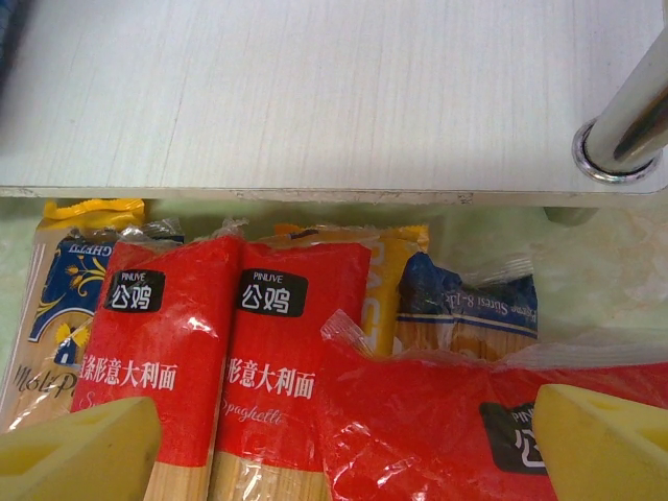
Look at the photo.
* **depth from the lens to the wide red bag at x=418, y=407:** 14 centimeters
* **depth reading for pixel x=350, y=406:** 14 centimeters
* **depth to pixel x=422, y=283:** 19 centimeters
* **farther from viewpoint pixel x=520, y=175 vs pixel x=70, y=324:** Pixel x=70, y=324
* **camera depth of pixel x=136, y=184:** 22 centimeters
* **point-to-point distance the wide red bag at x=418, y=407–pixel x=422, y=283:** 6 centimeters
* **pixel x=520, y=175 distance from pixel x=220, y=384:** 16 centimeters
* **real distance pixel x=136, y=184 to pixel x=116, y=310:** 7 centimeters
